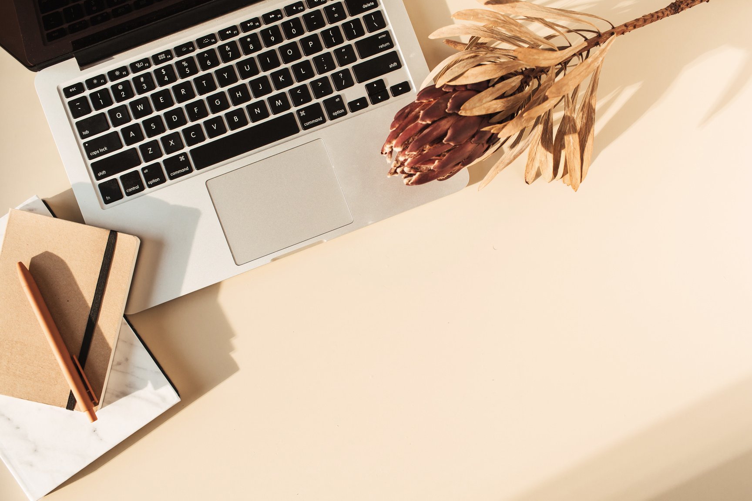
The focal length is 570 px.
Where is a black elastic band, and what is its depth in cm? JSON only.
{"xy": [95, 306], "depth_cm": 46.0}
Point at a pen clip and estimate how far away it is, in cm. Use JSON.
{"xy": [85, 381], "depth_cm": 45.6}
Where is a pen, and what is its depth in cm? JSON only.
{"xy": [57, 344], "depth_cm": 45.1}
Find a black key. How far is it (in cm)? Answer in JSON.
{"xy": [244, 141], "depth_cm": 46.3}
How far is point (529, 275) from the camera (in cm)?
49.0
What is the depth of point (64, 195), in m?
0.50
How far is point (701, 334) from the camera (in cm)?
48.5
